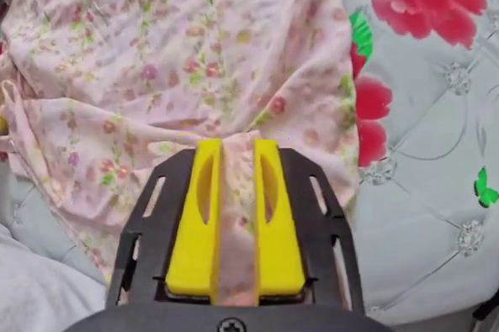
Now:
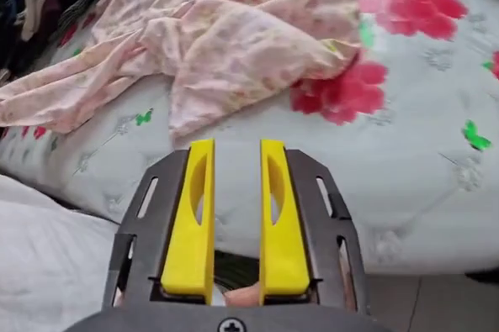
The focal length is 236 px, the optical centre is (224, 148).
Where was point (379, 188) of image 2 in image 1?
[373, 265]
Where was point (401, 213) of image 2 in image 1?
[394, 288]
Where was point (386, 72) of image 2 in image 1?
[391, 97]
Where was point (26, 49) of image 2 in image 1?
out of view
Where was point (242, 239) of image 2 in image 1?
hidden
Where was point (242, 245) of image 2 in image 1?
hidden
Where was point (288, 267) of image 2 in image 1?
moved
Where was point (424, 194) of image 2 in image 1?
[422, 266]
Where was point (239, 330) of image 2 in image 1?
on the gripper
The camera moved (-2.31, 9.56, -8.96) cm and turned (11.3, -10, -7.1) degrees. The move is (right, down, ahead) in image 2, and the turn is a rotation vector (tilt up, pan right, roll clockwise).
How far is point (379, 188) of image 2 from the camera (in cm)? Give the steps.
In image 1: (373, 265)
Lens distortion: too large to triangulate
Estimated depth ≈ 19.8 cm
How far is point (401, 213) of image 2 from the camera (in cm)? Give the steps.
In image 1: (394, 288)
Lens distortion: too large to triangulate
Estimated depth ≈ 18.2 cm
